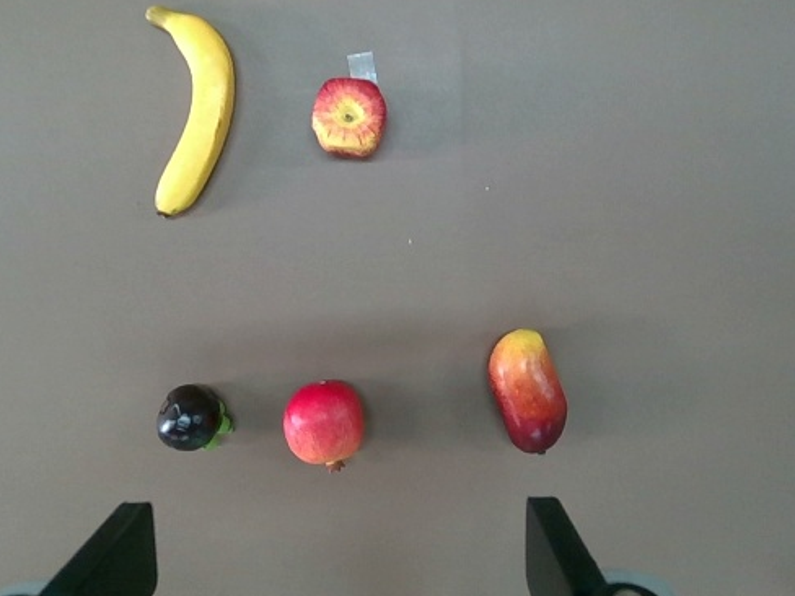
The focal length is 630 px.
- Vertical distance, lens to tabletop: 61.2 cm
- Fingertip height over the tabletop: 46.0 cm
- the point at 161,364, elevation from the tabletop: 0.0 cm
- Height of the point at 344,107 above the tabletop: 6.0 cm
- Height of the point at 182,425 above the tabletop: 6.3 cm
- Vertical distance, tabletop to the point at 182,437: 6.3 cm
